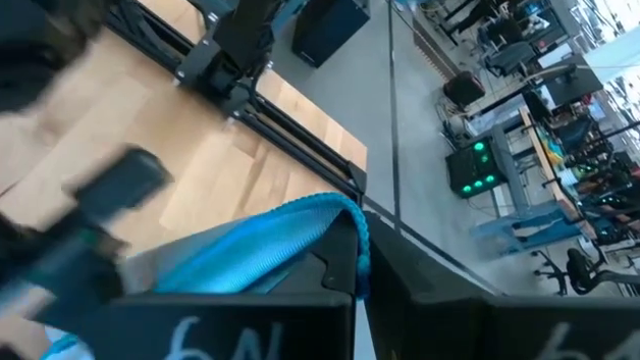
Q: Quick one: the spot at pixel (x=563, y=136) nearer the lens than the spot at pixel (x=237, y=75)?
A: no
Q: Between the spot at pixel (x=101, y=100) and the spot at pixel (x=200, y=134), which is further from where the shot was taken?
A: The spot at pixel (x=200, y=134) is the more distant one.
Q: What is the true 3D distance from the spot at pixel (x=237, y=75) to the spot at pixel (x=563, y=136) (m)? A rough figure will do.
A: I get 3.8 m.
